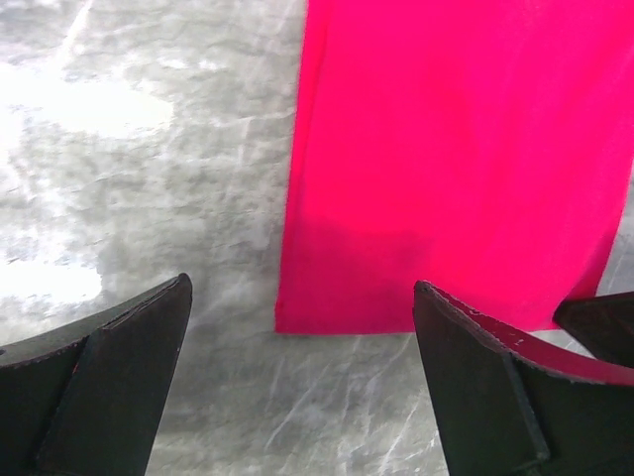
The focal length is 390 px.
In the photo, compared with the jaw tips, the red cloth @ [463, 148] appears higher.
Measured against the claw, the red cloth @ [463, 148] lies right.
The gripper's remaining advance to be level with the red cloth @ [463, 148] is 8 cm.
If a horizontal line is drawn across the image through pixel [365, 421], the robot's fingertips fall above it.
